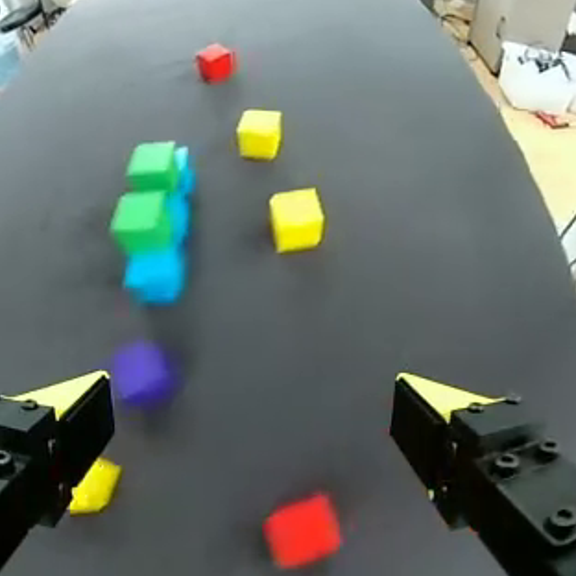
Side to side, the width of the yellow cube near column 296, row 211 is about 3.6 centimetres.
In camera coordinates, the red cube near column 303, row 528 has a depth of 16.1 centimetres.
